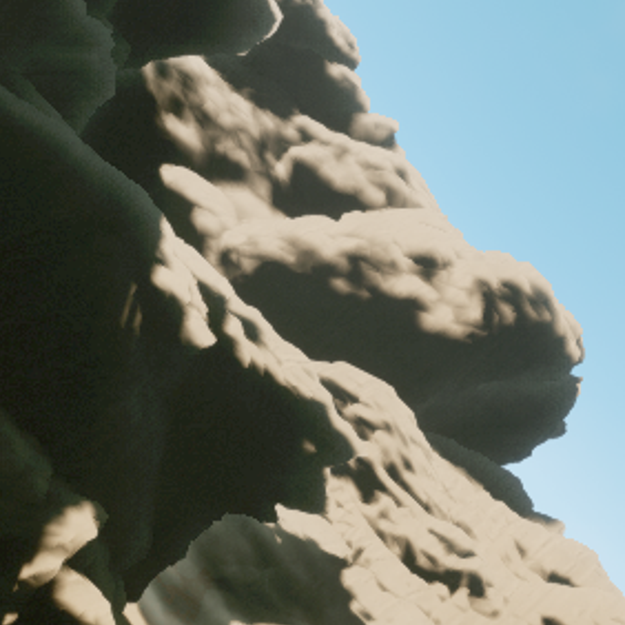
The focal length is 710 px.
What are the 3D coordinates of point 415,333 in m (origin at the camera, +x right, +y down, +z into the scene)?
(10.89, 2.56, 82.12)

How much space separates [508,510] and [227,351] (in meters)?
48.2

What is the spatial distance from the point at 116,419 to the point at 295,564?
2794 cm

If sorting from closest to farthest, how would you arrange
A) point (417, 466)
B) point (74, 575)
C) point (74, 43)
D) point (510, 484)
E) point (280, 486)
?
point (74, 575) < point (74, 43) < point (280, 486) < point (417, 466) < point (510, 484)

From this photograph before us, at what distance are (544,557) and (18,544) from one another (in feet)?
184

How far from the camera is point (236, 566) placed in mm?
54204

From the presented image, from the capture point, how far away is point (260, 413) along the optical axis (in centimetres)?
3448

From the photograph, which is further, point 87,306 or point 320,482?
point 320,482

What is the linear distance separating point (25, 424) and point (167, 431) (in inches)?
338

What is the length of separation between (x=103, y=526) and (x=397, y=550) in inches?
1406

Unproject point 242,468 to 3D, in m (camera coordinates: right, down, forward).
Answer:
(-3.65, 7.78, 34.66)

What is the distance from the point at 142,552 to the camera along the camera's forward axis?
96.7 ft

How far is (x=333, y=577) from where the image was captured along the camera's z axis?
50305 mm

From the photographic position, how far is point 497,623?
5092cm

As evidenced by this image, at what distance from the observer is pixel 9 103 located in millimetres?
23971

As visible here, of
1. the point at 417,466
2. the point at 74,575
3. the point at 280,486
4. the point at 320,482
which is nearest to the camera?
the point at 74,575

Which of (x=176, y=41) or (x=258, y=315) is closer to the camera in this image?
(x=258, y=315)

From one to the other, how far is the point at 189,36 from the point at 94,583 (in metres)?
45.1

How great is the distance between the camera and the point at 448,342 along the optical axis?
82378mm

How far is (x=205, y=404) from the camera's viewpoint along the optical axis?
112 ft

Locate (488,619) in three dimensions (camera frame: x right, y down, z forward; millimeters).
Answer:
(11912, 21639, 51328)

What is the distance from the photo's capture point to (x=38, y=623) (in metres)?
20.5
